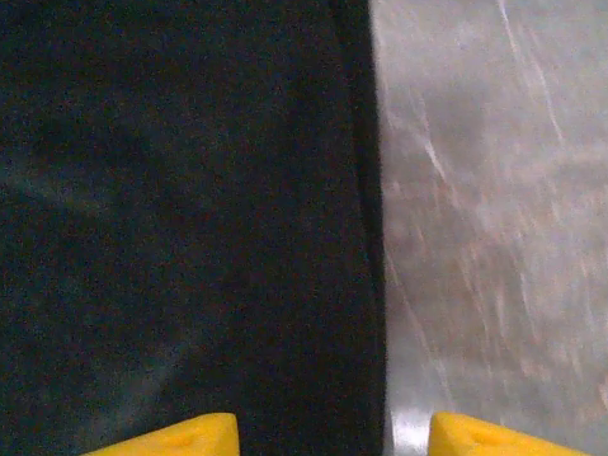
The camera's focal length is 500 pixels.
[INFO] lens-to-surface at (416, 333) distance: 0.11m
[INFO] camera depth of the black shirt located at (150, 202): 0.11m
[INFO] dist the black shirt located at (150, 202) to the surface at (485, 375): 0.08m
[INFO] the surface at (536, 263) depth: 0.10m
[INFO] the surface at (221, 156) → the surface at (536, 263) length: 0.07m
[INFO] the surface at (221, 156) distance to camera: 0.10m
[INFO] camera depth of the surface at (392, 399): 0.11m
